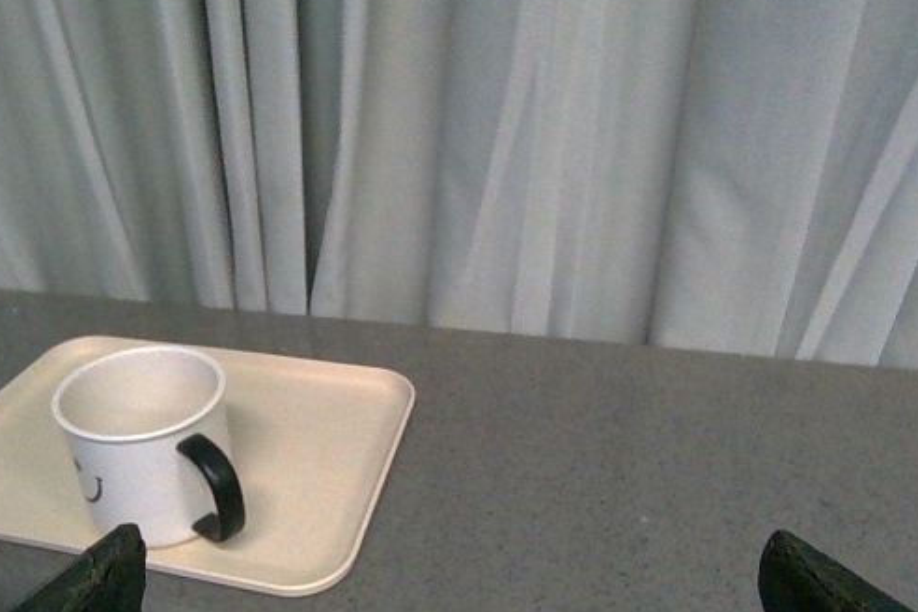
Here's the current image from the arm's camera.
To grasp the mug at <140, 443>, the jaws have to slide left.
The side-to-side move that centers the gripper on the plate at <318, 469> is 59 millimeters left.
In the gripper's forward direction, the gap from the tips to the plate at <318, 469> measures 326 millimeters.
The forward offset of the mug at <140, 443> from the gripper's fingertips along the gripper's axis is 242 millimeters.
